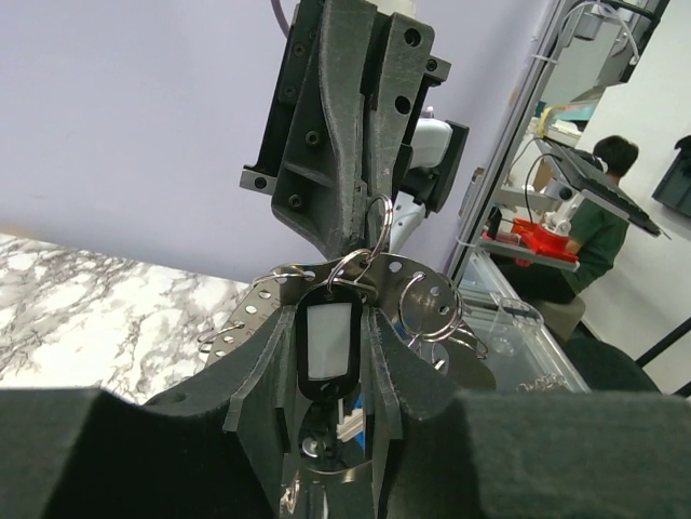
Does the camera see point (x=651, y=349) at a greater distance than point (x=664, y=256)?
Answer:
No
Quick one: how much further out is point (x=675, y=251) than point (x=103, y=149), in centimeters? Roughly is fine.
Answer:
160cm
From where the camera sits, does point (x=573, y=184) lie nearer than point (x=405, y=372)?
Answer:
No
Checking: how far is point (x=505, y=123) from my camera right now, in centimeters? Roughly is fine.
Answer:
71cm
